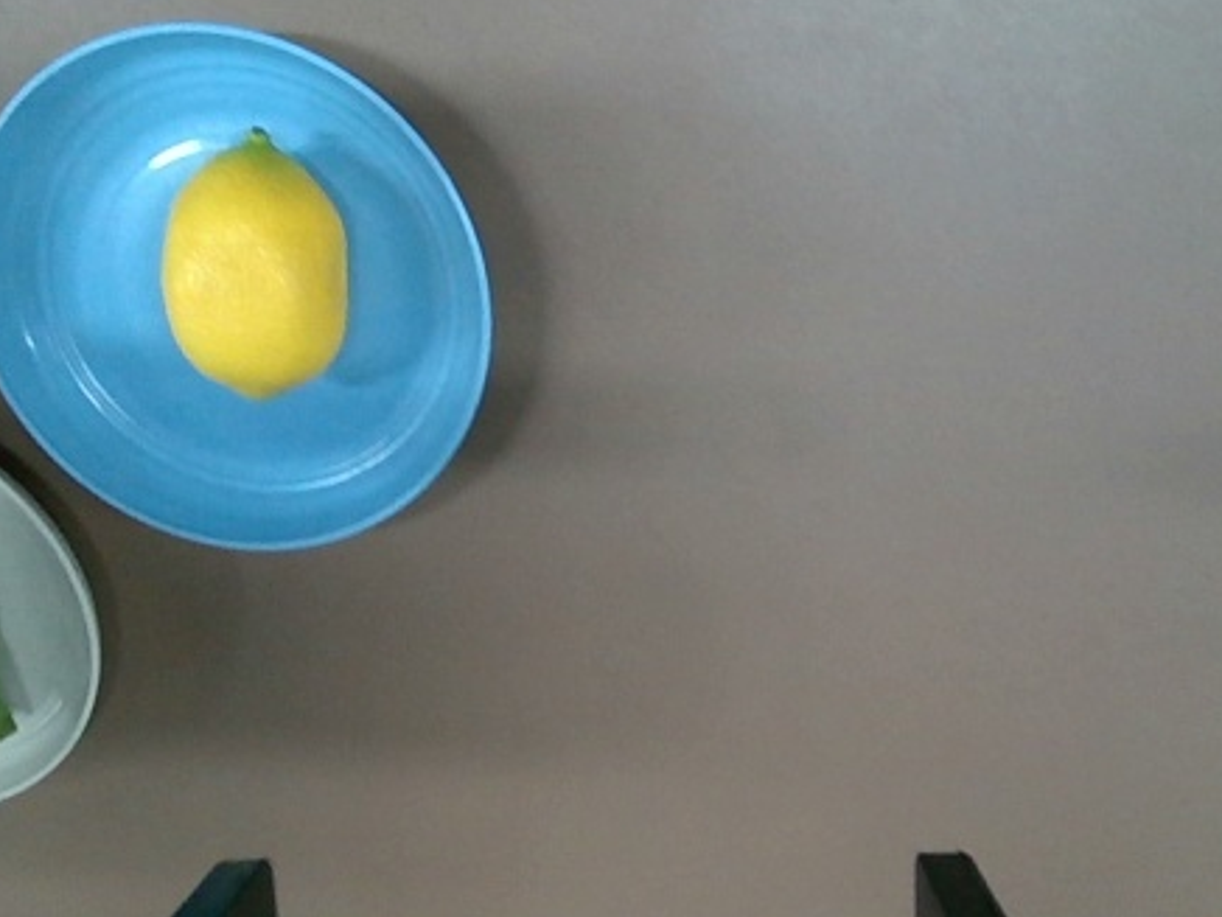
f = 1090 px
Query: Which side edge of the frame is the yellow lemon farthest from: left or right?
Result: right
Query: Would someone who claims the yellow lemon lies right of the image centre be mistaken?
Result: yes
